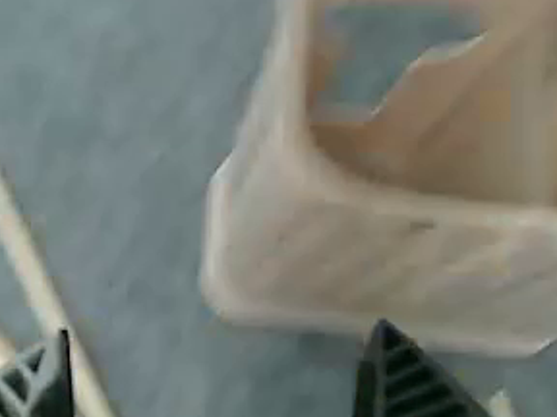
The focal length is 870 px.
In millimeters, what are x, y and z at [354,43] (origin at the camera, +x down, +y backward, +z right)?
(-77, -418, 35)

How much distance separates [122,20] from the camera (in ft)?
1.332

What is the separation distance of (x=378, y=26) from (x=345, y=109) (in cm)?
4.7

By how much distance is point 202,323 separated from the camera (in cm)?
35.2

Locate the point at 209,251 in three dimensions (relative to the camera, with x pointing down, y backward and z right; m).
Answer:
(0.018, -0.358, -0.028)

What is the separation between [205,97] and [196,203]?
0.173 feet

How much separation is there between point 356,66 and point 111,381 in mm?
185

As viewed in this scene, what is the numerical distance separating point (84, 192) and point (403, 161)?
137mm

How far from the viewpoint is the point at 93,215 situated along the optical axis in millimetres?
365

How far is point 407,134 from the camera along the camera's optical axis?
0.372 m

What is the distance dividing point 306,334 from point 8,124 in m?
0.158

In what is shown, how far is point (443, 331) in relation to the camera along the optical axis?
1.163ft

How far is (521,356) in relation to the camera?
37.2cm

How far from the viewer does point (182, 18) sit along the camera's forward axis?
0.411 meters

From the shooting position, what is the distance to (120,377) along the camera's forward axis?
13.29 inches

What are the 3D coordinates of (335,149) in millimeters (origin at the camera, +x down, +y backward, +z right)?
(-25, -385, 24)

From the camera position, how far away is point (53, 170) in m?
0.370
